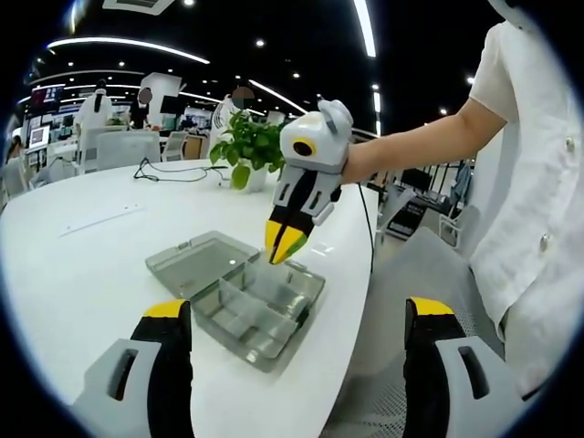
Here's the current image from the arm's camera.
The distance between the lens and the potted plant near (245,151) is 64 centimeters.
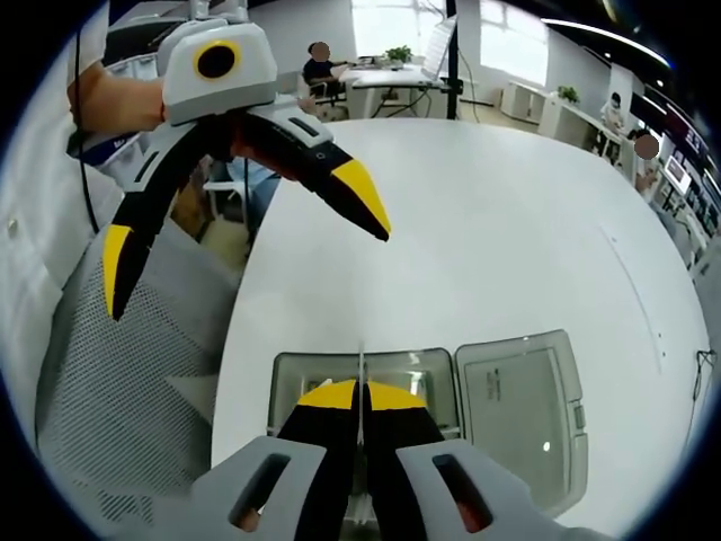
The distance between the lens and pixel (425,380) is 16 centimeters.
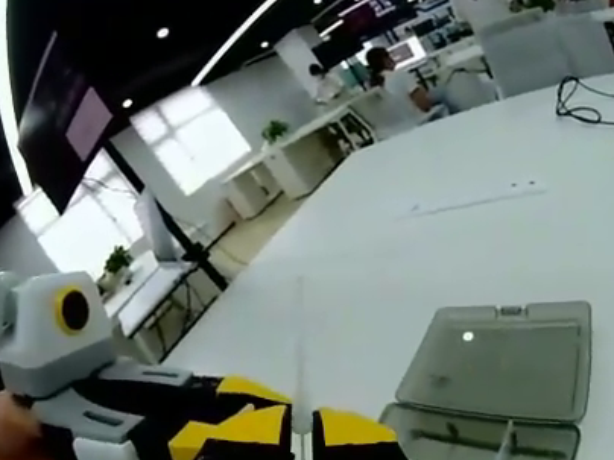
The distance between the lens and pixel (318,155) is 428 centimeters.
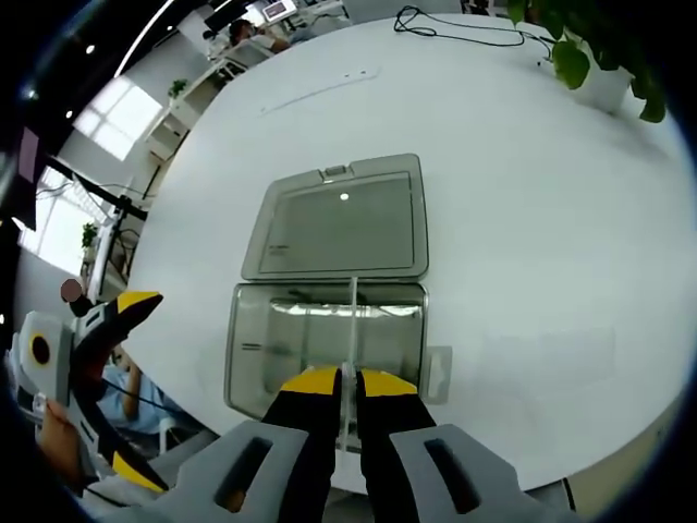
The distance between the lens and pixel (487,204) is 18 centimeters.
